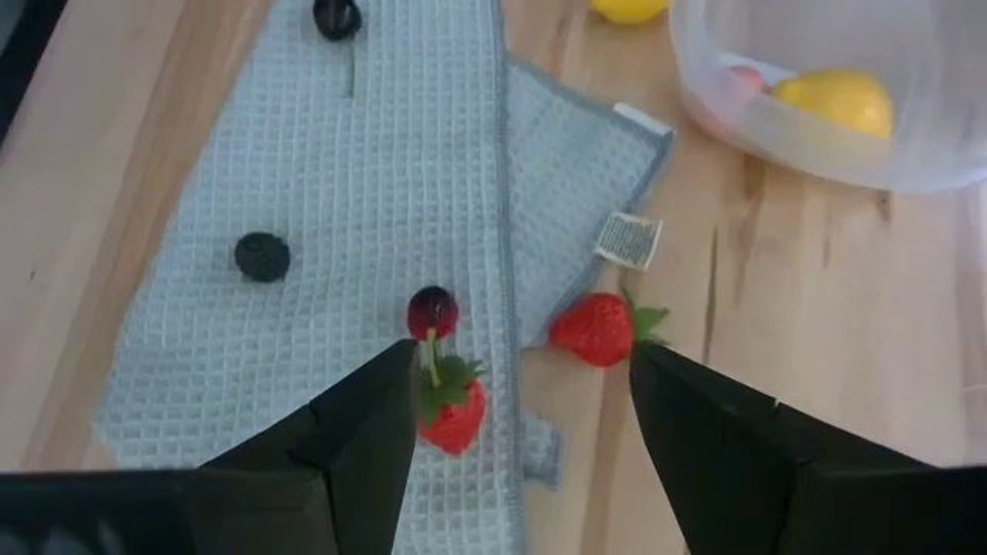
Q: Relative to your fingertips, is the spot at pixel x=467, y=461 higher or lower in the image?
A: Lower
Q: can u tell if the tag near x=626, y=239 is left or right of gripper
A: Right
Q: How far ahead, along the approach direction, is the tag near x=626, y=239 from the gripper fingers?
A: 13.1 centimeters
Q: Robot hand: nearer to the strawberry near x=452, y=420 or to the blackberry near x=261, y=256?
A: The strawberry
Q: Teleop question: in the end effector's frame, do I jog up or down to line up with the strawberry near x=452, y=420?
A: Down
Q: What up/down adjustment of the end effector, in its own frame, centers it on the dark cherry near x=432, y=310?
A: Down 3.0 centimeters
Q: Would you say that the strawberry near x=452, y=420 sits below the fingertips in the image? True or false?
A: True
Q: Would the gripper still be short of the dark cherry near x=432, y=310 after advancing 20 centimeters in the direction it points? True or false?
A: False
